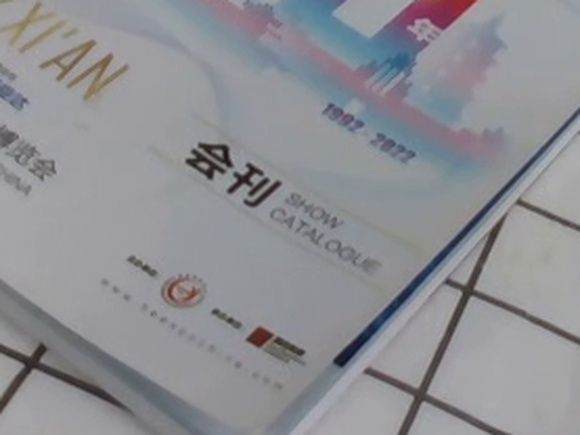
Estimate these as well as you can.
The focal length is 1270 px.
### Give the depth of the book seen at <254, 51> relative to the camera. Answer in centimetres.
Around 41 centimetres

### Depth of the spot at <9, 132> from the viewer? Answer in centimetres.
Around 38 centimetres

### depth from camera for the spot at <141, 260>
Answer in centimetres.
Around 35 centimetres

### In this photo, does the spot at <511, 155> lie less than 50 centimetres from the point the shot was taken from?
Yes

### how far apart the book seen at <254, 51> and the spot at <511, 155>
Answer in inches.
Around 4 inches

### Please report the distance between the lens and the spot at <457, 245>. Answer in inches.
Around 14 inches

